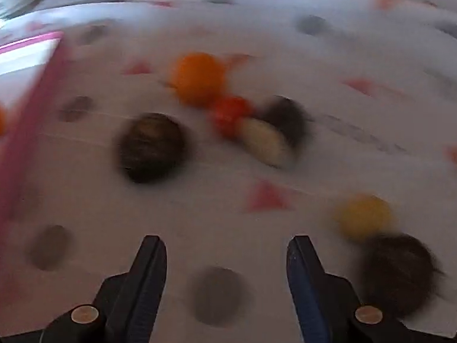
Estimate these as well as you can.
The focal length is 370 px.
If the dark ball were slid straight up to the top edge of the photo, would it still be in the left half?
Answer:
yes
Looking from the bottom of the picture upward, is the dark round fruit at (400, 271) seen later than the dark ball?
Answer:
no
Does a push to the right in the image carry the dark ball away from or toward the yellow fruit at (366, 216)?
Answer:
toward
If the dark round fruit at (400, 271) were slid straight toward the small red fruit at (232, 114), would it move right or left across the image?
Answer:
left
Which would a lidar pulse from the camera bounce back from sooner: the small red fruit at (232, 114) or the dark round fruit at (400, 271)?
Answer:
the dark round fruit
